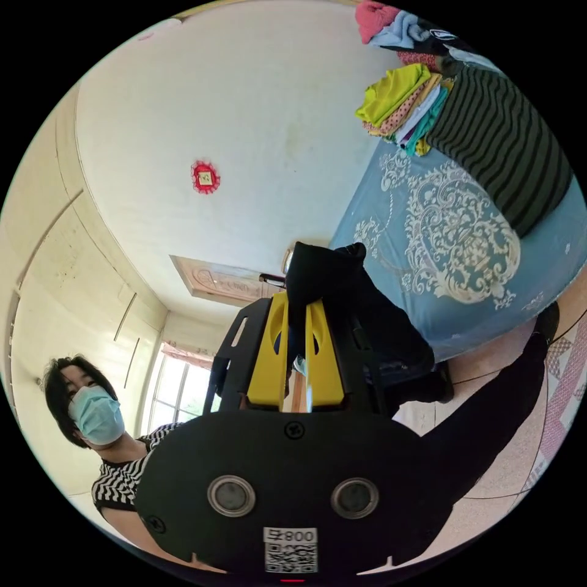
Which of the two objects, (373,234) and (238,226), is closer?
(373,234)

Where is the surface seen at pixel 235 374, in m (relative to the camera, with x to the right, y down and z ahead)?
(-0.026, 0.032, 0.066)

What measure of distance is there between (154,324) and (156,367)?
92.3cm

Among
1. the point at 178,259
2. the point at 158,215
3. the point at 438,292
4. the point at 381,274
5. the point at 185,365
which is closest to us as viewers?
the point at 438,292

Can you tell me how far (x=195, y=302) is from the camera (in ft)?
8.738

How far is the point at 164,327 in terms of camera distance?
9.858 ft

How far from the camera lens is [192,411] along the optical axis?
262.8cm

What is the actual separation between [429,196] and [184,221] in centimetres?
169.8

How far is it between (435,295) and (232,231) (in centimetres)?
145.6

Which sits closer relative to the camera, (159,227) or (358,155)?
(358,155)

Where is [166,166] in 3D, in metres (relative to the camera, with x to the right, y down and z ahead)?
(-0.937, -0.945, 0.798)

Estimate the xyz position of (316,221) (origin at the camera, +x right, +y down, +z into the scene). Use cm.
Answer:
(14.8, -56.0, 119.5)

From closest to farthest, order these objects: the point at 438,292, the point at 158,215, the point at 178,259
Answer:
the point at 438,292 < the point at 158,215 < the point at 178,259

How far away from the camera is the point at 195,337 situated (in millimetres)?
3069

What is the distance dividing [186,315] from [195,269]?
1.772 m

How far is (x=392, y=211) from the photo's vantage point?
55.1cm

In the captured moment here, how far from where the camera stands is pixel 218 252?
5.196 feet

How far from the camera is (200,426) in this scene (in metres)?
0.042

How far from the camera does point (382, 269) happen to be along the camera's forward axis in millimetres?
584

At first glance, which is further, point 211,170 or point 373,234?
point 211,170

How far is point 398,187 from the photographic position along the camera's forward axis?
514mm

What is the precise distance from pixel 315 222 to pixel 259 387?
4.241 ft

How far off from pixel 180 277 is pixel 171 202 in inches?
48.82
